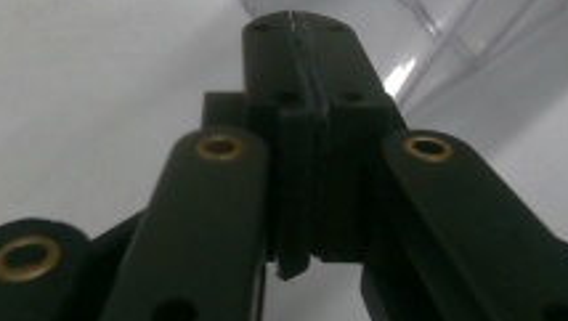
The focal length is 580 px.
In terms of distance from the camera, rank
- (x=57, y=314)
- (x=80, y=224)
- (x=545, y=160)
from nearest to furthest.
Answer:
(x=57, y=314) < (x=80, y=224) < (x=545, y=160)

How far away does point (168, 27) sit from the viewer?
0.513ft

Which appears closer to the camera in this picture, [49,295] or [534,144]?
[49,295]

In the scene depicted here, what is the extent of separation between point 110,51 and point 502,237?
0.116 m

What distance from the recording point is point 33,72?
0.476ft

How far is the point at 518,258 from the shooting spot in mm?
64

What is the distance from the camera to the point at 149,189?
5.40 inches

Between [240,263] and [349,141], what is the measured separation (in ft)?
0.110

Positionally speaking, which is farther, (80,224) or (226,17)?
(226,17)

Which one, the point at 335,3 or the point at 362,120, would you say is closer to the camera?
the point at 362,120

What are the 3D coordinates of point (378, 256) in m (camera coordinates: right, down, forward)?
(0.014, 0.014, 0.087)

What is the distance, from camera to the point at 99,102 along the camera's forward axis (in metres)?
0.144

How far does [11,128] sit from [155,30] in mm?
46

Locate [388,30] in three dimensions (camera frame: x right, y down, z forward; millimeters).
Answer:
(30, -37, 165)

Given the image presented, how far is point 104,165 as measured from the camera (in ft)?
0.452

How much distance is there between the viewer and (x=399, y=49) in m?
0.162

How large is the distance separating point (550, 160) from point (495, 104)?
0.020 meters

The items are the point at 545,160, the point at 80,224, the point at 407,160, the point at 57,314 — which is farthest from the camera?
the point at 545,160

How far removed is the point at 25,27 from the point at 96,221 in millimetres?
60

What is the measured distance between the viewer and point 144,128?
0.470ft

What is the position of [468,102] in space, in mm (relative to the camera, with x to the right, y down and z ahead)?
(50, -16, 159)

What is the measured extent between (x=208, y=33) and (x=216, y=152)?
83mm

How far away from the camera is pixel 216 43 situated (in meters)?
0.156
